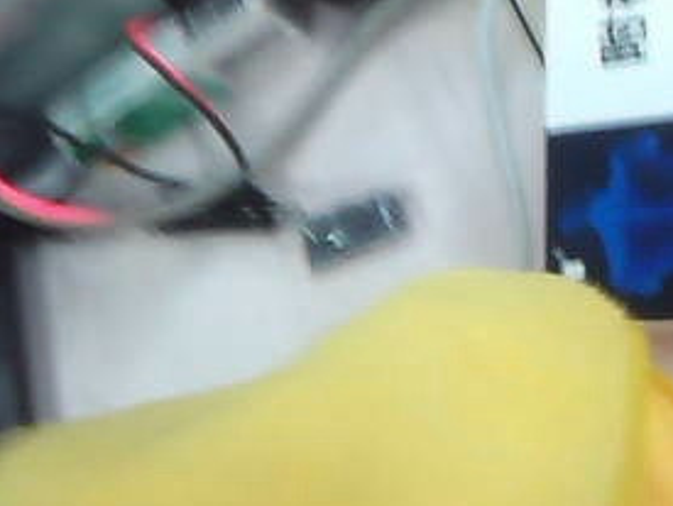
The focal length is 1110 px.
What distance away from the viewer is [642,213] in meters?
0.28

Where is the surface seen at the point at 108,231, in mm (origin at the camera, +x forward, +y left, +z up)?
(410, 81, 8)

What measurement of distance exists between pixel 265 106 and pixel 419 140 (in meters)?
0.06

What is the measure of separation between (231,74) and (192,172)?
0.118ft

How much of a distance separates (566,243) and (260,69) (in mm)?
137

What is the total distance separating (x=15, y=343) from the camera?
1.356 feet

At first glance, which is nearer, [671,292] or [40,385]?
[671,292]

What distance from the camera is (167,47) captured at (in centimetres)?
37.5

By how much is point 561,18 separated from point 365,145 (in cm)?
8.4

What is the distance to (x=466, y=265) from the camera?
1.085 feet

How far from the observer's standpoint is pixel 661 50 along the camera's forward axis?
0.931 feet

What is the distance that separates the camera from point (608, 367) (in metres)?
0.22

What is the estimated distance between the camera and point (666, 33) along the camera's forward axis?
0.28 meters

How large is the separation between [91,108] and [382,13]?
10.6 cm

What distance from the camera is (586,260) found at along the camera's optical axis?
0.28 metres

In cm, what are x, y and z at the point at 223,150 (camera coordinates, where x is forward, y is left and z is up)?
(37.7, 3.8, 3.5)

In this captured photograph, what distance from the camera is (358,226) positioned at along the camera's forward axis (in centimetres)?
35.1

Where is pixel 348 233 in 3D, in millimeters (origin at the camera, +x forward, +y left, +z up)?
(353, -4, 6)

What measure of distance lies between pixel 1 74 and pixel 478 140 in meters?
0.16
